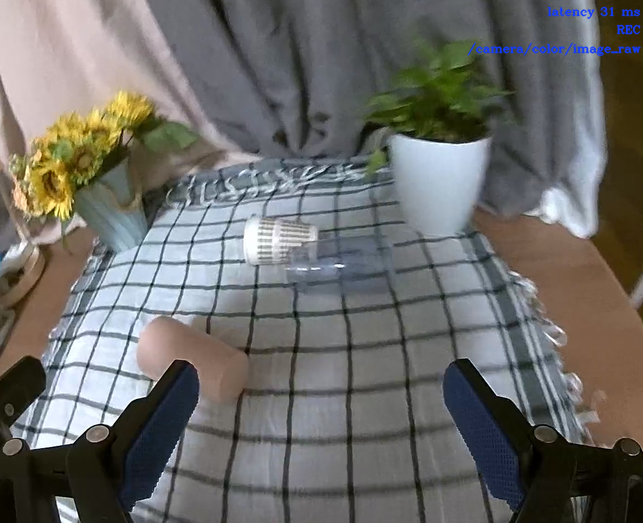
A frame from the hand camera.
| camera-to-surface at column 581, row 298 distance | 35.1 cm |
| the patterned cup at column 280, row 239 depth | 43.0 cm |
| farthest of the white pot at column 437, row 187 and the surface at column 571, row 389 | the white pot at column 437, row 187 |
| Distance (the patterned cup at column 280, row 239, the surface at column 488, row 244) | 28.3 cm |
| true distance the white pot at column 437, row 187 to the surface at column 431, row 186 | 0.7 cm |
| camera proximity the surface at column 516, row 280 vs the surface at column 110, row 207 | the surface at column 516, row 280 |
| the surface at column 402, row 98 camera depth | 37.4 cm |
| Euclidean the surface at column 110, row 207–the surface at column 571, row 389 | 69.3 cm |
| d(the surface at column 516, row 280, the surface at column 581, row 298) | 10.6 cm |
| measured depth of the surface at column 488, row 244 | 43.1 cm |
